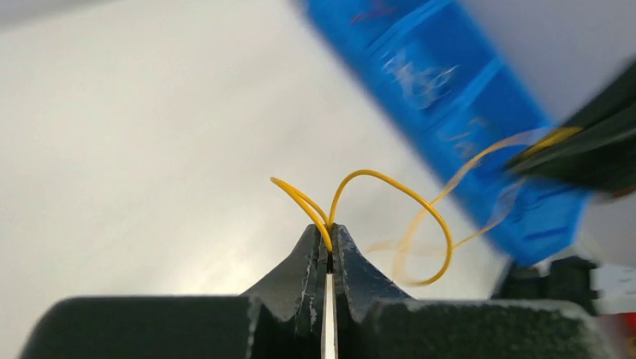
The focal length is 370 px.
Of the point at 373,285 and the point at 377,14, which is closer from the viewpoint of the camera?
the point at 373,285

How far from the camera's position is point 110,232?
38.6 cm

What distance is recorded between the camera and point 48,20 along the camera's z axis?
0.424m

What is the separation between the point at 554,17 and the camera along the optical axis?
25.55 inches

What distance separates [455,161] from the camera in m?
0.595

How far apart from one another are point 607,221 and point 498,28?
498mm

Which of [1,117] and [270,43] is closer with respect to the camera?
[1,117]

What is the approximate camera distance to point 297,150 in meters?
0.512

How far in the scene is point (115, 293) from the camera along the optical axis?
37.0 cm

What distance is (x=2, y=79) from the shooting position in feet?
1.273

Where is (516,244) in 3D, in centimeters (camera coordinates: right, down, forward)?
(33.5, 10.9, 60.7)

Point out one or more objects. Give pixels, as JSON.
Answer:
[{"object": "orange cable", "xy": [373, 173]}]

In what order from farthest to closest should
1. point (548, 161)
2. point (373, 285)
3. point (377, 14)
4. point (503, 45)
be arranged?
1. point (503, 45)
2. point (377, 14)
3. point (548, 161)
4. point (373, 285)

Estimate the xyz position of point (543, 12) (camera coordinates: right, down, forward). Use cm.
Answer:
(40.8, -30.4, 65.5)

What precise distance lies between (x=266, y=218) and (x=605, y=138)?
1.143 ft

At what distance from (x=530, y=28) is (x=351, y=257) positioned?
0.765 metres

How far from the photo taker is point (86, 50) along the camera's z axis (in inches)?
16.99

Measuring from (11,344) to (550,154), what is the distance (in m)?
0.471
